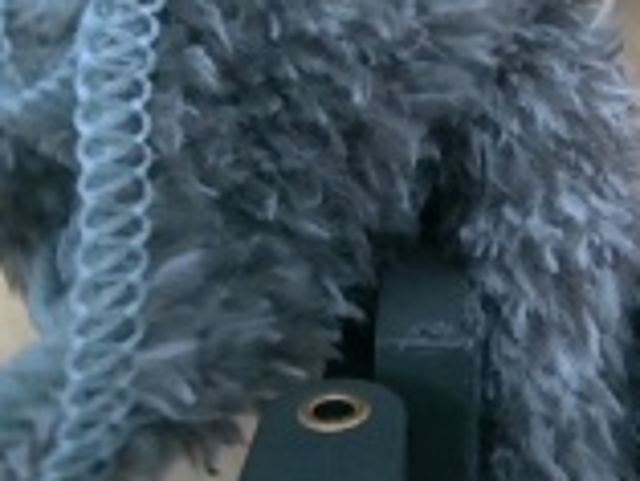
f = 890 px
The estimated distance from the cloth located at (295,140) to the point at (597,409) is 0.04 metres.
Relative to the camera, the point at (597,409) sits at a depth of 0.08 metres.
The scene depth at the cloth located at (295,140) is 0.09 metres.
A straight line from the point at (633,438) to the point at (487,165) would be 0.03 metres long.
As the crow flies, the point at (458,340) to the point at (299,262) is 0.02 metres.
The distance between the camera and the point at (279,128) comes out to 0.09 metres.
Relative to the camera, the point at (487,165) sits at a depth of 0.09 metres.
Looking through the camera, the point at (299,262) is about 0.09 metres away.
